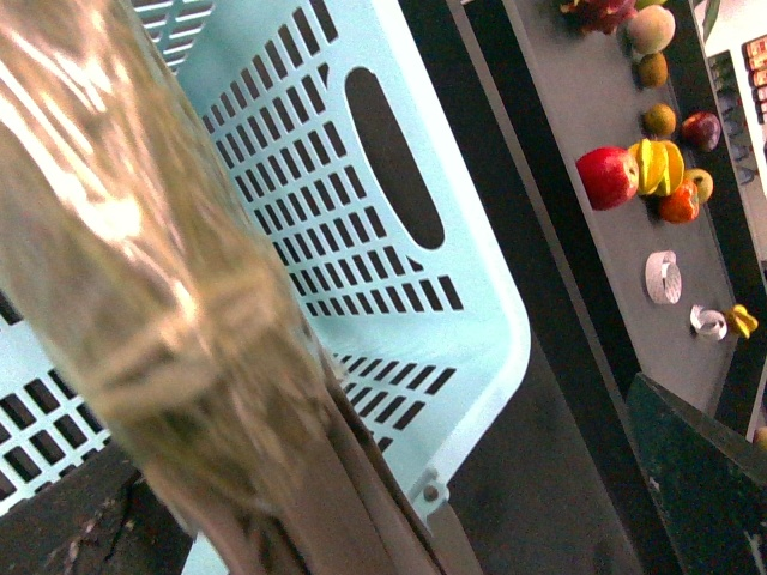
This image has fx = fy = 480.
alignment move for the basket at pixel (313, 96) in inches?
About 2.0 inches to the left and 1.1 inches up.

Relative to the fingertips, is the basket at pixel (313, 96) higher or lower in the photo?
The basket at pixel (313, 96) is higher in the photo.

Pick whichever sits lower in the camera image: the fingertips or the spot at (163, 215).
In the camera image, the fingertips appear lower than the spot at (163, 215).

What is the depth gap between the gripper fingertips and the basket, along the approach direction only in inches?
The basket is 8.4 inches ahead.

